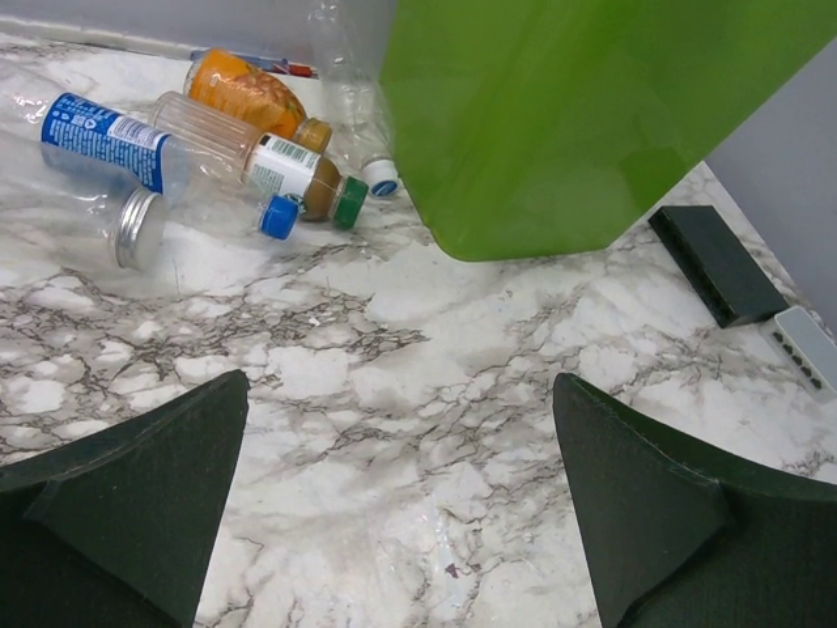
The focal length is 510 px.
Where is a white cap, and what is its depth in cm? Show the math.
Location: (379, 173)
Opposite edges: (373, 160), (390, 194)
Apparent size = √((390 − 373)² + (194 − 160)²) = 38 px
True size ≈ 3.4 cm
Distance = focal length × true size ÷ apparent size = 510 × 3.4 ÷ 38 = 45.6 cm
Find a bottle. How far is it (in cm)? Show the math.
Location: (222, 79)
Opposite edges: (250, 123), (272, 77)
Apparent size = √((272 − 250)² + (123 − 77)²) = 51 px
True size ≈ 4.3 cm
Distance = focal length × true size ÷ apparent size = 510 × 4.3 ÷ 51 = 43.0 cm
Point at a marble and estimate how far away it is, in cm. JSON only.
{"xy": [399, 496], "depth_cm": 33.6}
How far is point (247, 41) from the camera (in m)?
0.53
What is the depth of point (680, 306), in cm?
55.3
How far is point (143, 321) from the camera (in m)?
0.34
